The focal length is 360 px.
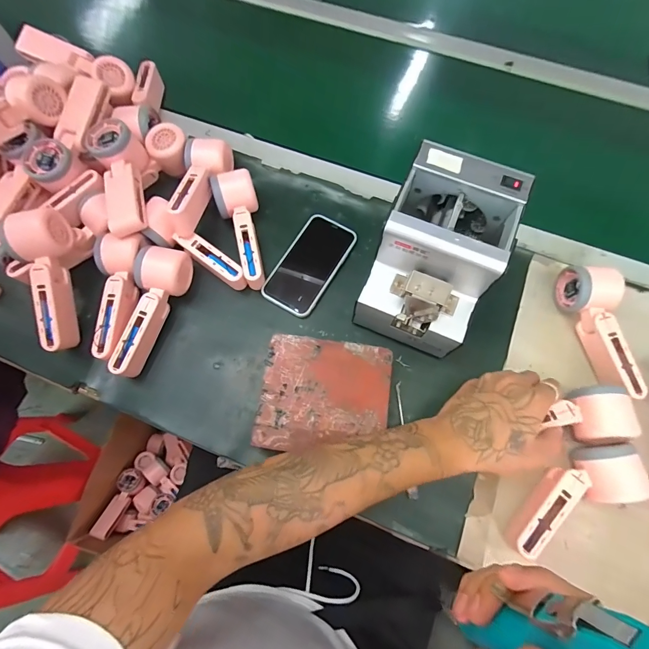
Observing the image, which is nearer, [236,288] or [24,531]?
[236,288]

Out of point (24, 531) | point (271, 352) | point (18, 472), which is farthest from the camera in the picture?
point (24, 531)

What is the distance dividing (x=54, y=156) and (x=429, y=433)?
1.820 feet

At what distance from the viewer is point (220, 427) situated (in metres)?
0.456

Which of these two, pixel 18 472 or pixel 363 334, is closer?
pixel 363 334

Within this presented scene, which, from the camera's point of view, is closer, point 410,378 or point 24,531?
point 410,378

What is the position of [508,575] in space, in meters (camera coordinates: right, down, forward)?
(0.112, 0.153, 0.221)

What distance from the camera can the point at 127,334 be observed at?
1.424ft

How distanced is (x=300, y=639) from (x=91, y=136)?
636mm

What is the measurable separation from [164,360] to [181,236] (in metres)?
0.163

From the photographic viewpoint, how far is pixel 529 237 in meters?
0.520

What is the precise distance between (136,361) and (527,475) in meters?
0.477

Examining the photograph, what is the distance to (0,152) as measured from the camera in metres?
0.462

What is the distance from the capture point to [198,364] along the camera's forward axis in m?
0.464

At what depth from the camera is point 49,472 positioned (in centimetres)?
78.2

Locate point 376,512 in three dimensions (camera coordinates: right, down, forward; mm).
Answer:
(58, 208, 402)

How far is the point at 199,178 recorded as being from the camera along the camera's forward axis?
47.0cm

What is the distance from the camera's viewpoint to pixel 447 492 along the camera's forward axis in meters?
0.415

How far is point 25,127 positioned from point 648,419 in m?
0.852

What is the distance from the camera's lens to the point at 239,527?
0.290 meters

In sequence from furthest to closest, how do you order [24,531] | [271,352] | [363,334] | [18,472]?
[24,531], [18,472], [363,334], [271,352]

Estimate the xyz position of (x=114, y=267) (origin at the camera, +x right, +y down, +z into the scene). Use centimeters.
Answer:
(-26.6, -7.2, 45.8)

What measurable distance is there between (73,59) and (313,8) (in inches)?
17.22
